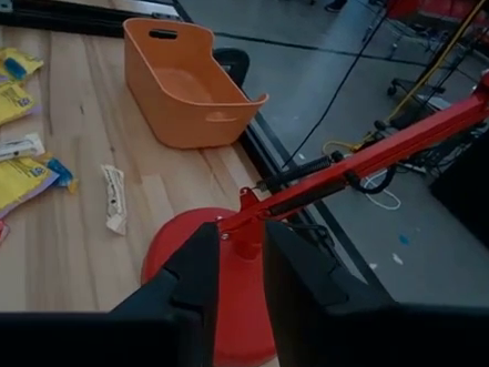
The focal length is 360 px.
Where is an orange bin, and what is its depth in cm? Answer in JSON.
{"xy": [197, 108], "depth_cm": 39.2}
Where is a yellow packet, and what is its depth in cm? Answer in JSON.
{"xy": [10, 104], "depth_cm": 40.5}
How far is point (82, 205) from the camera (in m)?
0.348
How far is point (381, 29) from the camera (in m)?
4.370
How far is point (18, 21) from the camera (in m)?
0.543
